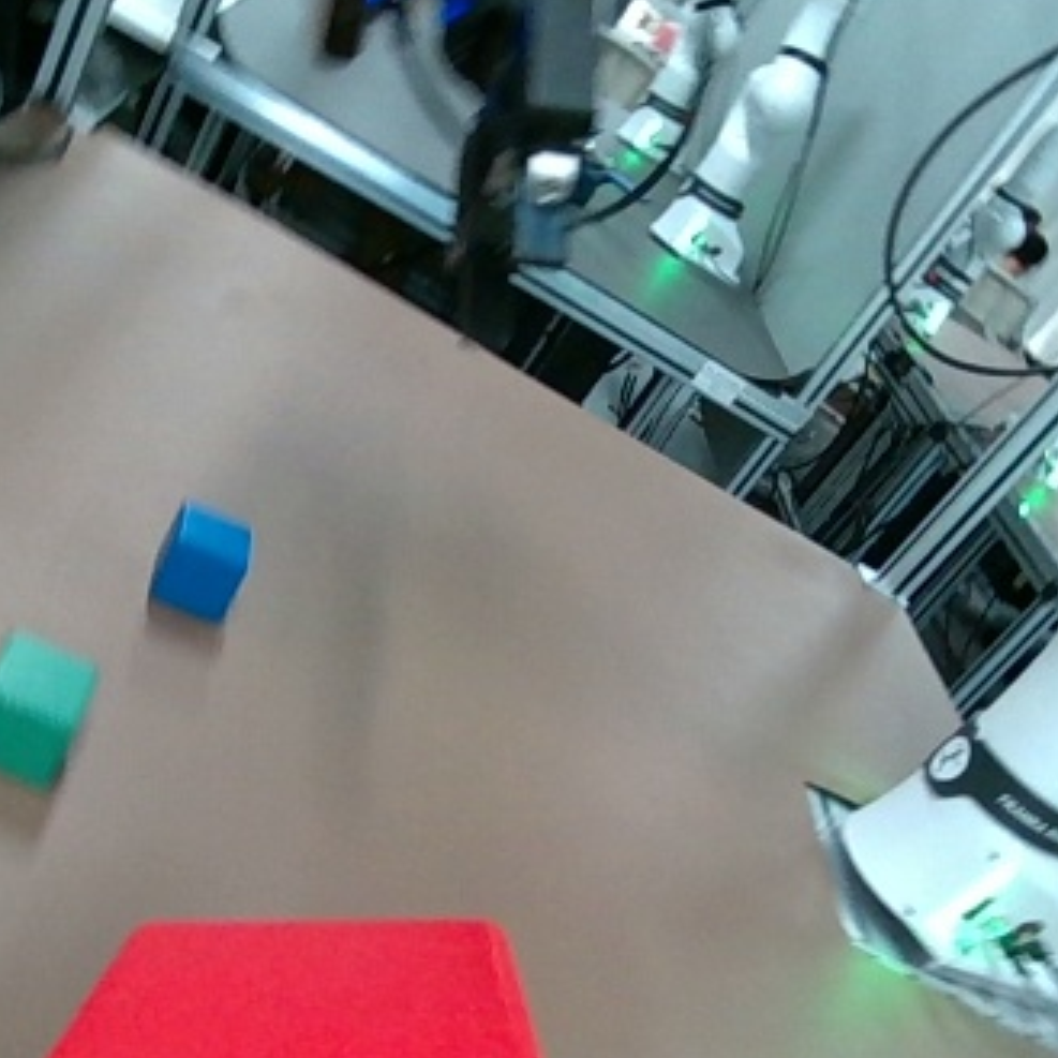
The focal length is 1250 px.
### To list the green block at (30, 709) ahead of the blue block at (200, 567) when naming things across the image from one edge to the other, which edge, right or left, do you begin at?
left

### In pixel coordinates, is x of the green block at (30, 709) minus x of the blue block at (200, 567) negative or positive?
negative

